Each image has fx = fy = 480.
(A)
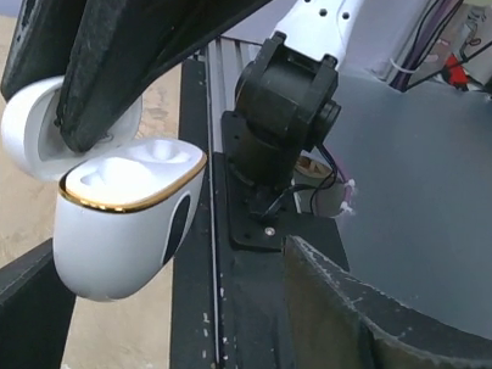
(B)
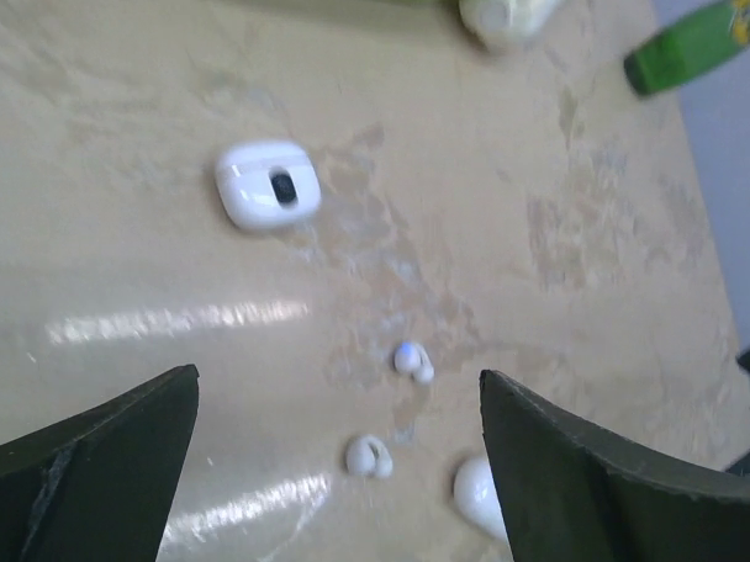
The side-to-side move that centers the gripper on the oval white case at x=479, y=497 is seventy-six millimetres to the right.
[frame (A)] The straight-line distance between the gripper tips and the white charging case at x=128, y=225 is forty-nine millimetres.
